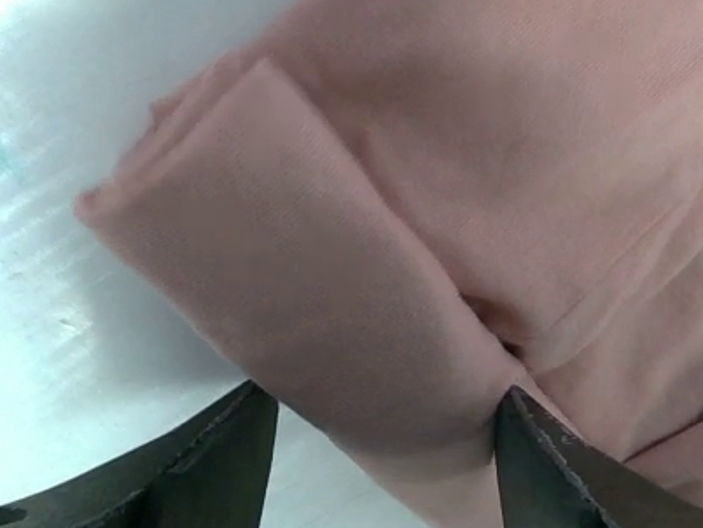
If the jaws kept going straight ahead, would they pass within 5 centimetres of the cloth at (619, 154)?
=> No.
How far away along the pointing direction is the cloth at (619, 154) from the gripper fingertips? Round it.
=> About 4 centimetres.
